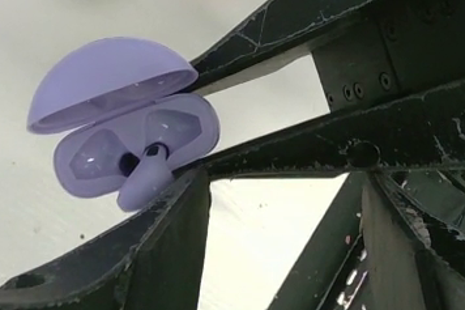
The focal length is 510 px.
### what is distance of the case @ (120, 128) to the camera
Approximately 14.4cm

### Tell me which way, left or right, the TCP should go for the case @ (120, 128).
Left

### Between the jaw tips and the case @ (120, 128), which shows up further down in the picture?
The jaw tips

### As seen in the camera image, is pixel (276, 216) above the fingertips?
No

